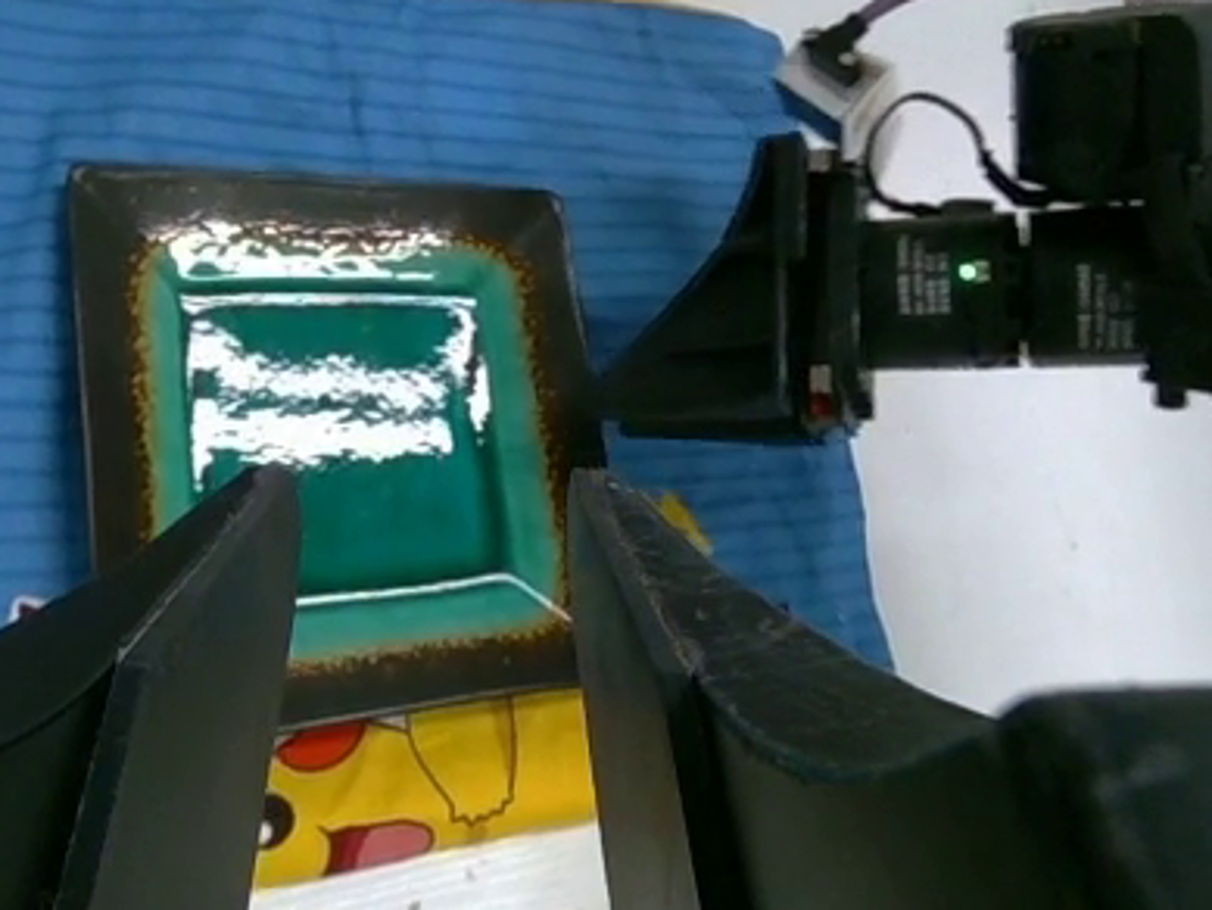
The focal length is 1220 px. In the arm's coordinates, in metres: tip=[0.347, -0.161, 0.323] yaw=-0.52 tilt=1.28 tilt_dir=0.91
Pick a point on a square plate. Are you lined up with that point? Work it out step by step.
Square plate: pixel (362, 338)
Going straight down, the gripper lands at: (82, 702)
Offset right in the image ≈ 0.091 m
Offset up in the image ≈ 0.139 m
Image right, in the arm's axes = (cos(yaw), sin(yaw)) = (cos(-0.52), sin(-0.52)) = (0.868, -0.497)
Image up, in the arm's axes = (-sin(yaw), cos(yaw)) = (0.497, 0.868)
Move = offset right × image right + offset up × image up = 0.091 × (0.868, -0.497) + 0.139 × (0.497, 0.868) = (0.148, 0.075) m
Target = tip + move = (0.347, -0.161) + (0.148, 0.075) = (0.495, -0.086) m
Length of the move = √(0.148² + 0.075²) = 0.166 m
Lined up (within 0.02 m)? 0.166 ≥ 0.02, so no
